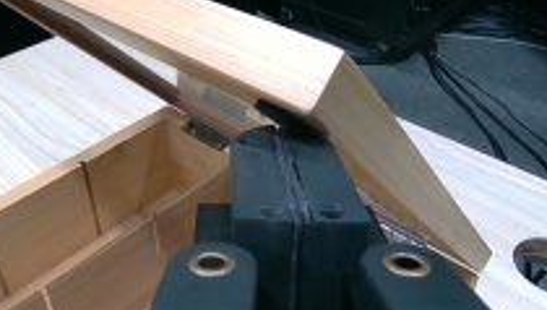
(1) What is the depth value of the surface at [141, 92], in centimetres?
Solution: Estimated at 55.3 cm.
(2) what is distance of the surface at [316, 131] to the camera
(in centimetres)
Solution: It's about 10.3 cm away.
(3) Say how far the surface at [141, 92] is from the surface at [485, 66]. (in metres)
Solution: Around 1.564 m.
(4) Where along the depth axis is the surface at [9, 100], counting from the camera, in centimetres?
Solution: Approximately 53.9 cm.
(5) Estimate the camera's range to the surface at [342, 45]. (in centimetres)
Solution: That's 194.0 cm.
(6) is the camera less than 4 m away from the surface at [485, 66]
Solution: Yep.
